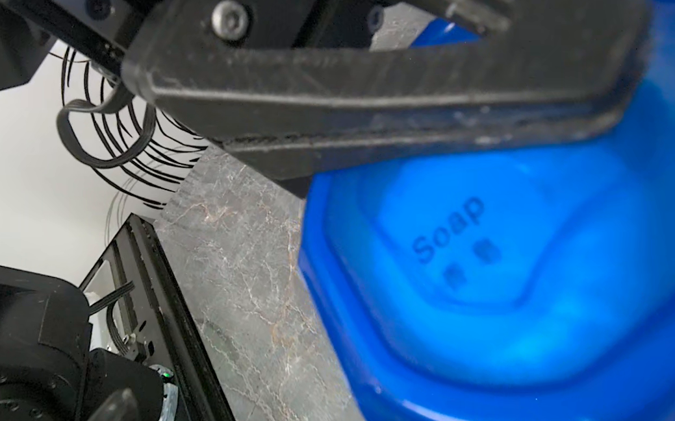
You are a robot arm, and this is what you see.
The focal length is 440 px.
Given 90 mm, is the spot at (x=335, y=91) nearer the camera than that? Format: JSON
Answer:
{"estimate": true}
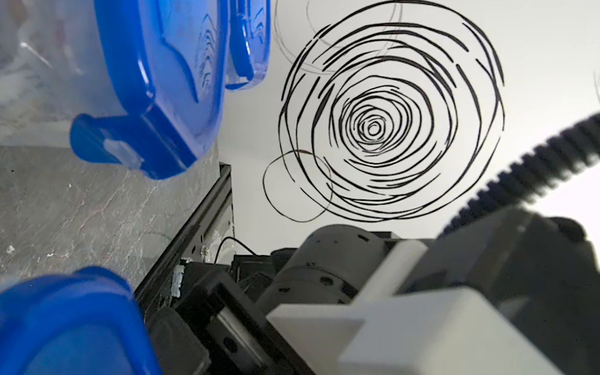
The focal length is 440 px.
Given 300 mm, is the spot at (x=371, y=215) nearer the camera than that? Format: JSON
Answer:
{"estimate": false}
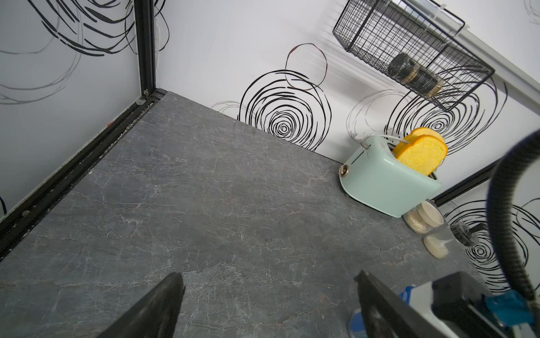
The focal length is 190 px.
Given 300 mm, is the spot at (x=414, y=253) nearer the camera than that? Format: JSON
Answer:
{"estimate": false}
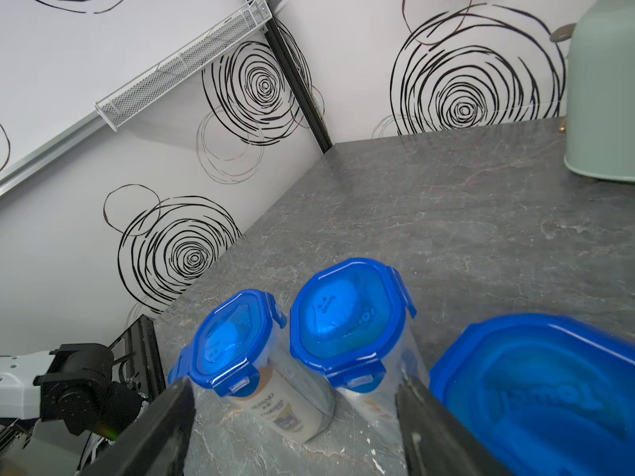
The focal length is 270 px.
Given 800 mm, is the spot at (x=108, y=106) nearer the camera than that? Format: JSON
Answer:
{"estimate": true}
